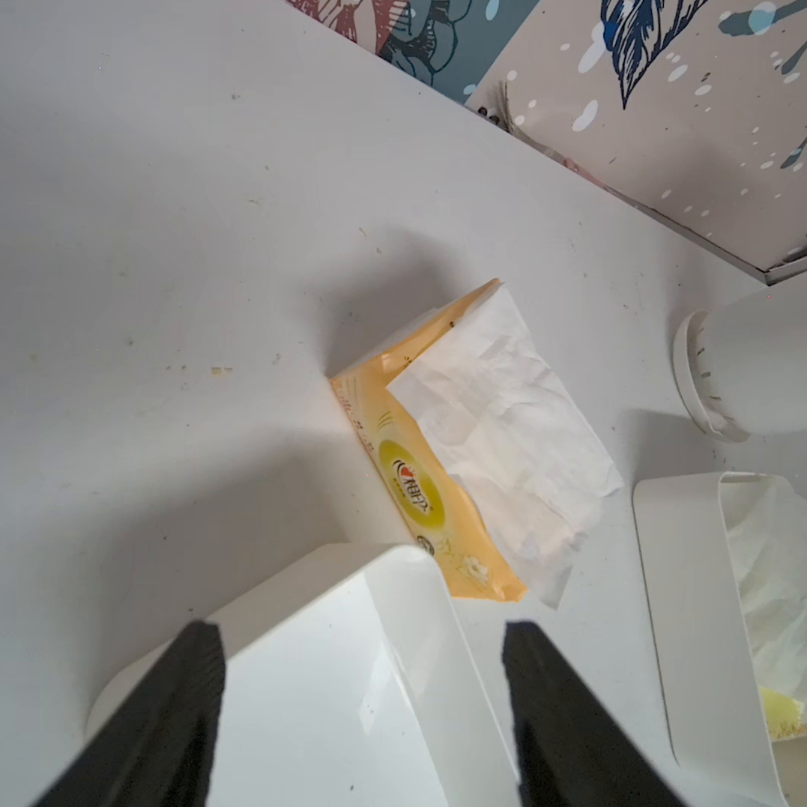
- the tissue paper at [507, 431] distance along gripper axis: 14 cm
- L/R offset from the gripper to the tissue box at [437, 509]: right: 3 cm
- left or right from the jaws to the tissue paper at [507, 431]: right
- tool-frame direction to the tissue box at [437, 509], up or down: down
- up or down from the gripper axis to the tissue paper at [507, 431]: down
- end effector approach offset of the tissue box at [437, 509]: 12 cm
